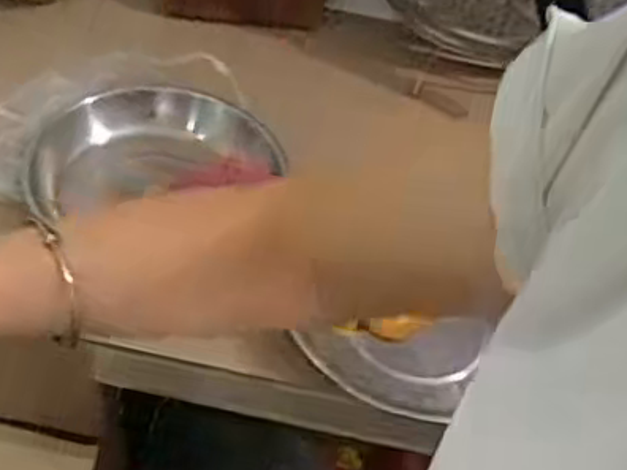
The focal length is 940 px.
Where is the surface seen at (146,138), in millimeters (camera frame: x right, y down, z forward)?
(-150, -87, 829)

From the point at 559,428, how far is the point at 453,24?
74.3 centimetres

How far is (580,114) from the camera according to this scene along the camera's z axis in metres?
0.270

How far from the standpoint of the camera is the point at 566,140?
0.273 m

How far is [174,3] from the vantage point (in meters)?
1.010

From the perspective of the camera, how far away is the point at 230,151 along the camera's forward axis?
83.7 cm

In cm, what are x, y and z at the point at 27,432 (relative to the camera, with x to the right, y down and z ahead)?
(-25.4, 17.5, 82.1)

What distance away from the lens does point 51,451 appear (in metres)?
0.820

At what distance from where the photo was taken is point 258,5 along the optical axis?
1.044m

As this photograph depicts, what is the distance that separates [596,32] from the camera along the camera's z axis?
271 millimetres

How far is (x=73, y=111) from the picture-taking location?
0.812m

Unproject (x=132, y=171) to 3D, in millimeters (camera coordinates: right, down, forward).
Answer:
(-159, -56, 809)

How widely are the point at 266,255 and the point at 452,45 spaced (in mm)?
583

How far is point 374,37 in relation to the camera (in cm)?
95.8
